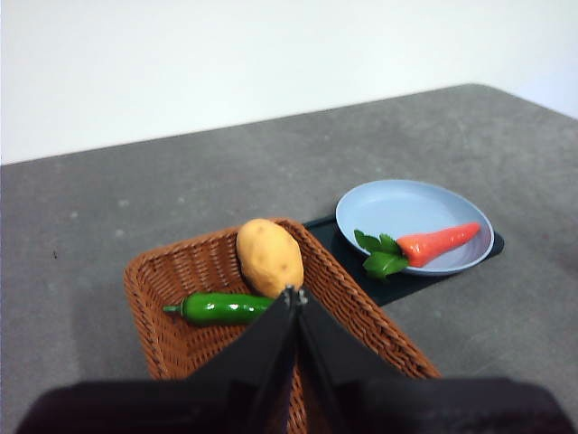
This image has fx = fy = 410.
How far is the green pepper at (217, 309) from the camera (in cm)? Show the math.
Physical span ≈ 2.8 cm
Edge pixels: (217, 293), (217, 323)
Span in the image = 323 − 293 = 30 px
Distance from the camera = focal length × physical span / span in the image = 410 × 2.8 / 30 = 38.3 cm
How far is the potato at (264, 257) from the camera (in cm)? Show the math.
Physical span ≈ 6.1 cm
Edge pixels: (241, 264), (299, 249)
Span in the image = √((299 − 241)² + (264 − 249)²) = 60 px
Distance from the camera = focal length × physical span / span in the image = 410 × 6.1 / 60 = 41.7 cm
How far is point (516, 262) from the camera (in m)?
0.53
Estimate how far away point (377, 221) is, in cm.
58.1
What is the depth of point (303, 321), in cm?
10.5
